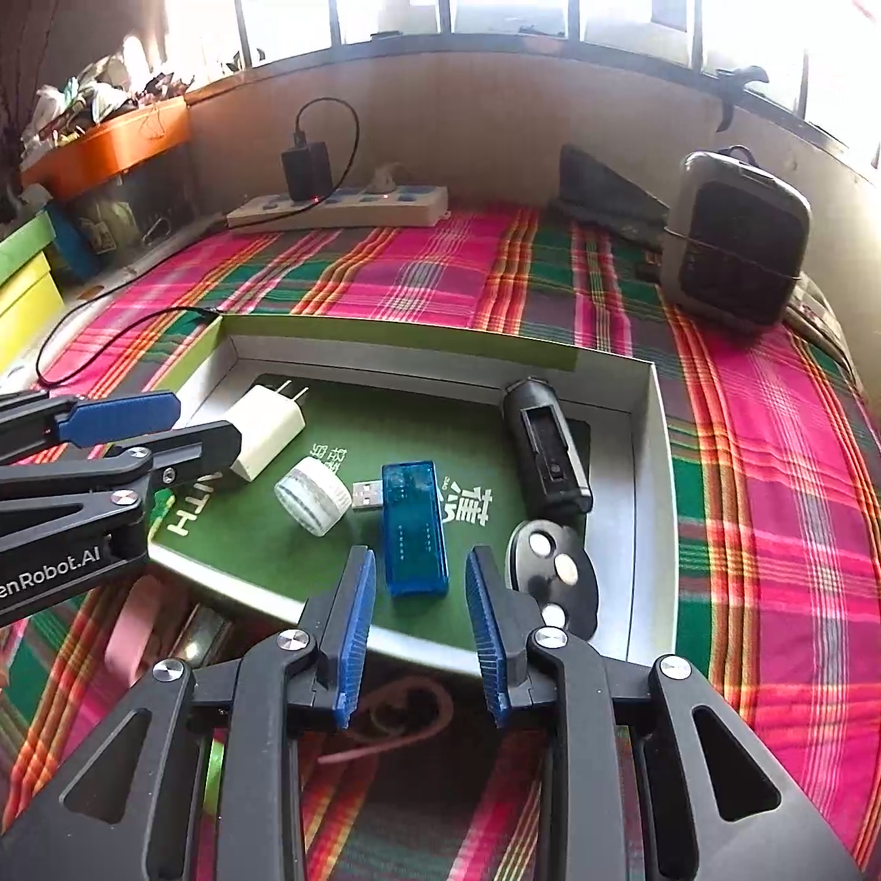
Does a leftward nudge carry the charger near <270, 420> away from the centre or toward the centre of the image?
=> away from the centre
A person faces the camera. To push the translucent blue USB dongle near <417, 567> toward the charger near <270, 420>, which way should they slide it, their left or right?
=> right
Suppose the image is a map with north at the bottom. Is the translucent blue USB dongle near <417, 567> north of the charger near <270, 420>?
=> yes
